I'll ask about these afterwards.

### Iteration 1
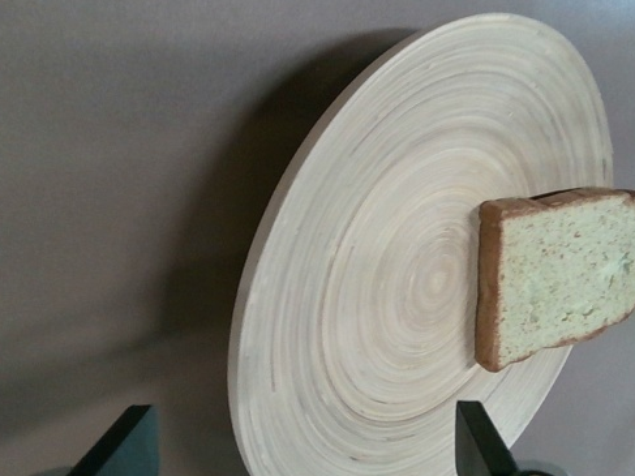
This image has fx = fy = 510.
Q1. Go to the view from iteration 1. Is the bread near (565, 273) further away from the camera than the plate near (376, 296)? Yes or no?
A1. yes


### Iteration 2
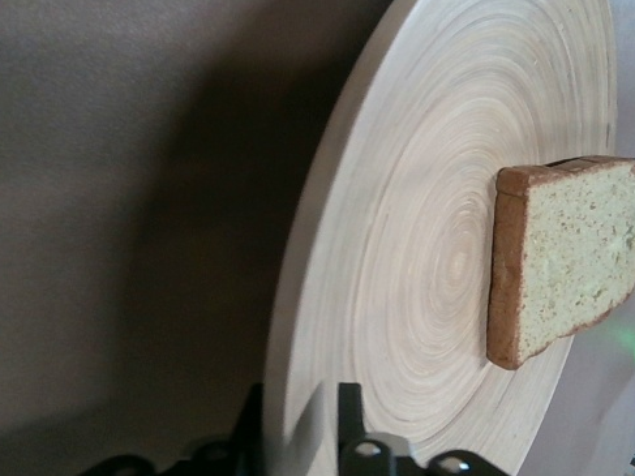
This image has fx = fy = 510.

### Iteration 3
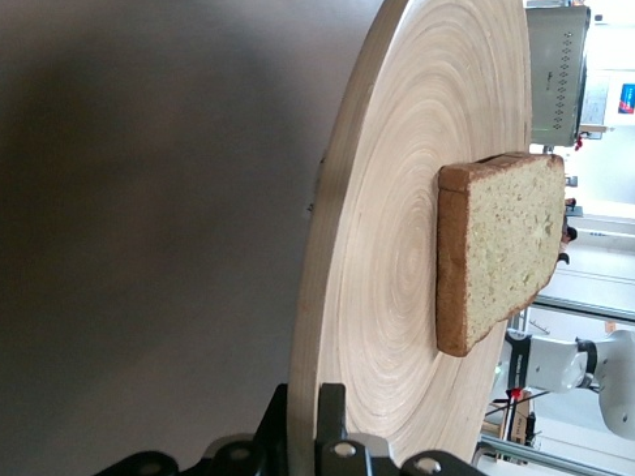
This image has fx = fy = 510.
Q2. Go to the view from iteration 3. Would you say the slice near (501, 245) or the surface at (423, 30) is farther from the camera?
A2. That's the slice near (501, 245).

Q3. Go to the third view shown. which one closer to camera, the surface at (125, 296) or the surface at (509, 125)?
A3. I'd say the surface at (125, 296).


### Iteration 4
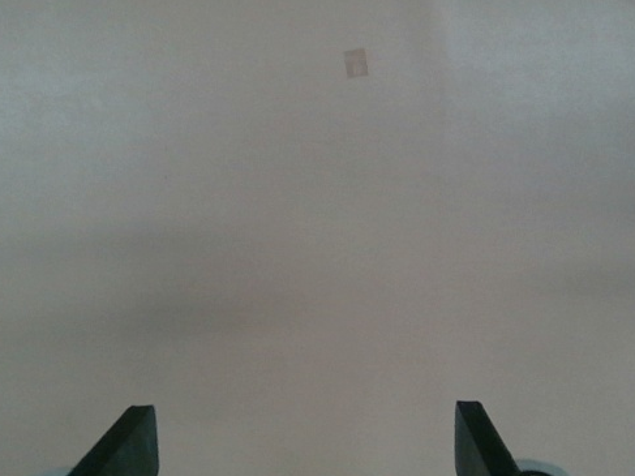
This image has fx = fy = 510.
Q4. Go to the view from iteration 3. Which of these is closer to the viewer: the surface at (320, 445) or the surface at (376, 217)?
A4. That's the surface at (320, 445).

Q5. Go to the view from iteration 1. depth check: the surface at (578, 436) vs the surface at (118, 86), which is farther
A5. The surface at (578, 436) is deeper.

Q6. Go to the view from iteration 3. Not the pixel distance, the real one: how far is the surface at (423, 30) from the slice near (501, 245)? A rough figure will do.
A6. It's about 12 centimetres.

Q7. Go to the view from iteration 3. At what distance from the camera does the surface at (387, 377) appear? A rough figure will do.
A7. I'd estimate 21 centimetres.

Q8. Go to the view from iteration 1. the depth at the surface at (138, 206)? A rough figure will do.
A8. Approximately 20 centimetres.

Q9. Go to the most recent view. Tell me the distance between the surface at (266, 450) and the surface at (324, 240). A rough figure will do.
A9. 28 centimetres or so.

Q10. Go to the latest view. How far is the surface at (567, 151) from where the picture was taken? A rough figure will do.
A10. Maybe 55 centimetres.

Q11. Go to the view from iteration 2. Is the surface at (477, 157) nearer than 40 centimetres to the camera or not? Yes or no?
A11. yes

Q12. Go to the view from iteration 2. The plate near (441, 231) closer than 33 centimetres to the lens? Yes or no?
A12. yes

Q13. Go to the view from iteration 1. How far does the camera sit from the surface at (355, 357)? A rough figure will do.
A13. 28 centimetres or so.

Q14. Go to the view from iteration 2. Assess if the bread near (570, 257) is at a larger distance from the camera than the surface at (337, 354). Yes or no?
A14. yes

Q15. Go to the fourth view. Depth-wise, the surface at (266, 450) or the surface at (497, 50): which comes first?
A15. The surface at (497, 50) is nearer.

